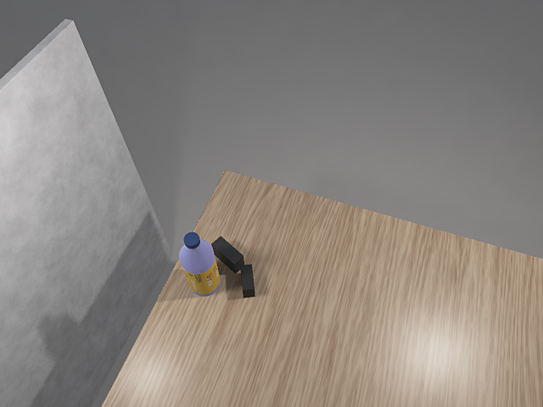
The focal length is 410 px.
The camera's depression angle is 56°.
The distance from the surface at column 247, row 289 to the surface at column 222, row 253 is 10.2 cm.
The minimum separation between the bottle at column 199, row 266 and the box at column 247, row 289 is 5.0 cm.
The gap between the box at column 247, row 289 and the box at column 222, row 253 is 0.9 cm.
